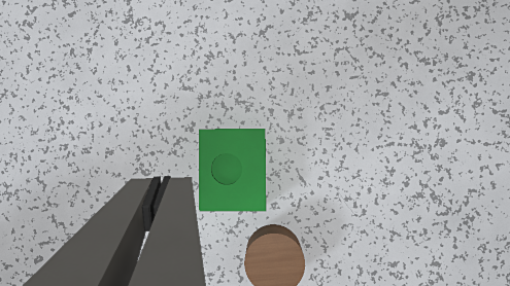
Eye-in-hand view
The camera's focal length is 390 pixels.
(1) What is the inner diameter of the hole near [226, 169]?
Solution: 2 cm
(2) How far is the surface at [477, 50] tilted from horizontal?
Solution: 0 deg
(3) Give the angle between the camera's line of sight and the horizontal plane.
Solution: 88 deg
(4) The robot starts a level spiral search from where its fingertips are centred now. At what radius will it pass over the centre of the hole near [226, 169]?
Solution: 1 cm
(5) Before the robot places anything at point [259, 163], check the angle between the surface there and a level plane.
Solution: 0 deg
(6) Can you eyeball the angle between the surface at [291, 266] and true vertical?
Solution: 90 deg
